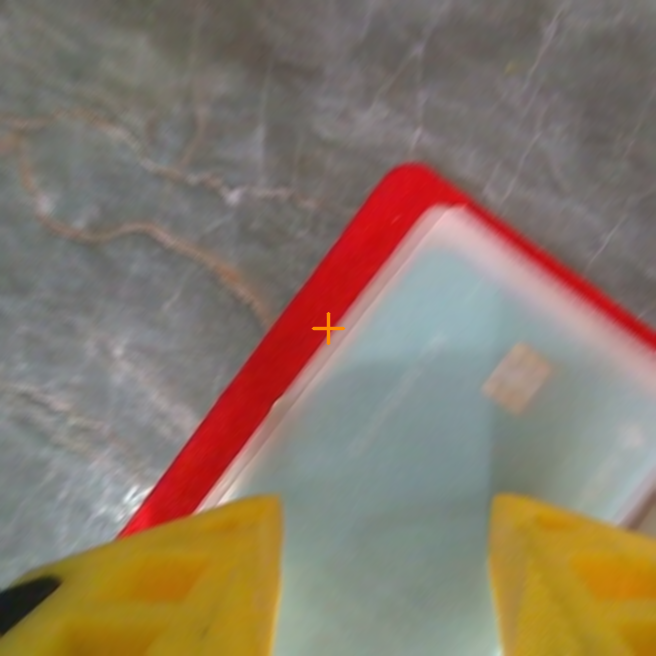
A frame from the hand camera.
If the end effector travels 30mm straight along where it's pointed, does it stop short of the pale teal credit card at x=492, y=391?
no
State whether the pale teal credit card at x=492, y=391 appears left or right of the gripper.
right
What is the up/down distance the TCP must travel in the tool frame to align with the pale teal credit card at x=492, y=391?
up: 18mm
